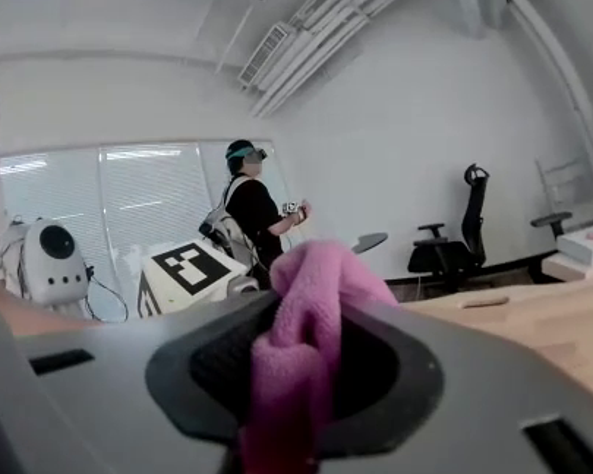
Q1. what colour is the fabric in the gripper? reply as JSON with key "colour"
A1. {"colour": "pink"}

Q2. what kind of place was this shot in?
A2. It's an indoor room with white walls and window blinds, like an office or lab.

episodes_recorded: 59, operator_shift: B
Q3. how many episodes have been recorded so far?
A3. 59 episodes have been recorded so far.

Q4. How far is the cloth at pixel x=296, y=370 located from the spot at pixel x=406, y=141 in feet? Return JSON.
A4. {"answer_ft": 7.3}

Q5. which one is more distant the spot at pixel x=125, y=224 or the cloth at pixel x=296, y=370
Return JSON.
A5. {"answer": "spot at pixel x=125, y=224"}

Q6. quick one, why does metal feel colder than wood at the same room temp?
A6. Metal conducts heat away from your hand faster than wood does.

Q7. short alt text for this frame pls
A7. Gripper view of person wearing headset

